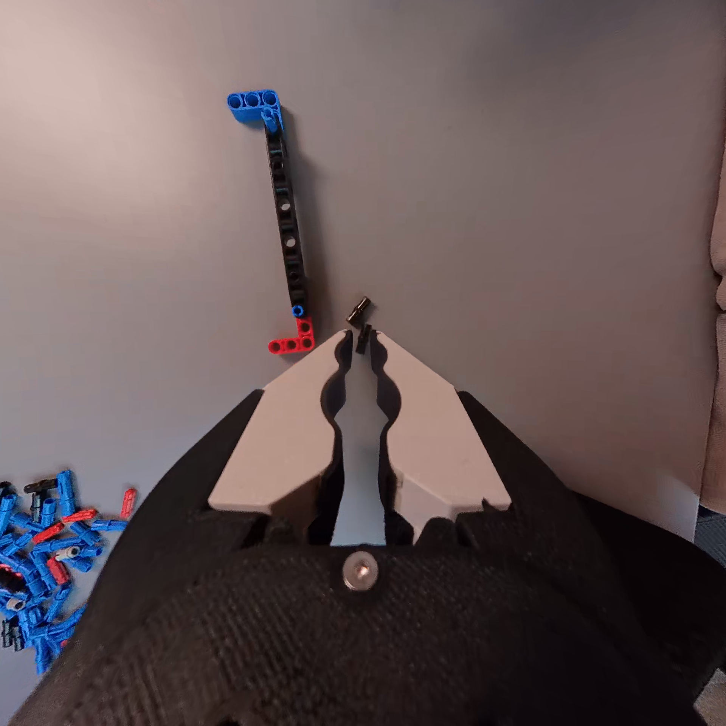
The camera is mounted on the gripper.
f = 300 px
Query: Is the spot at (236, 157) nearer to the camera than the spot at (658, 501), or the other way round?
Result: spot at (236, 157)
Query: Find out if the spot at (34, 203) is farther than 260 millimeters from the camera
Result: no
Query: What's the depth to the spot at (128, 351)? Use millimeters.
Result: 158
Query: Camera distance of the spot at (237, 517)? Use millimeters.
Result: 62
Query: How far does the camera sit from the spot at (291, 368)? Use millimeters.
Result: 106
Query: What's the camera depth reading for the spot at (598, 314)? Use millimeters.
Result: 169
